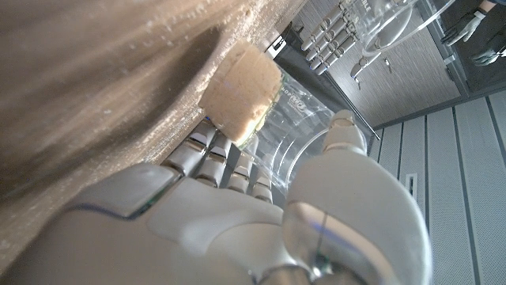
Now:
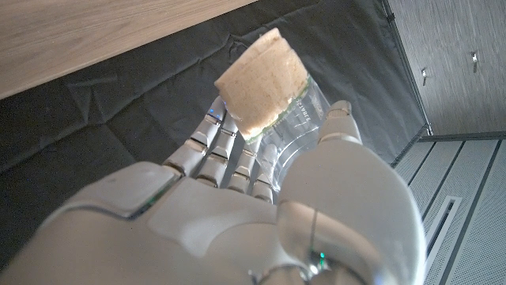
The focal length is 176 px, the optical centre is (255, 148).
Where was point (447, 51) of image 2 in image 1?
[367, 61]
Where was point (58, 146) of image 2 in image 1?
out of view
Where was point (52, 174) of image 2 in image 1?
out of view
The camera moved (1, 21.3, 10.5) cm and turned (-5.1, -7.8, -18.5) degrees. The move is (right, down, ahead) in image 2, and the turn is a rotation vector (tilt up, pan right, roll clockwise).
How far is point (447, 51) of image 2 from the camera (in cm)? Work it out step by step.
Same point in image 1: (367, 61)
Lens distortion: small, but non-square pixels can throw off triangulation
Depth by eye ≈ 145.4 cm
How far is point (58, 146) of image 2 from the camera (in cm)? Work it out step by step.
Same point in image 1: out of view, so can't triangulate
Depth by eye ≈ 38.8 cm
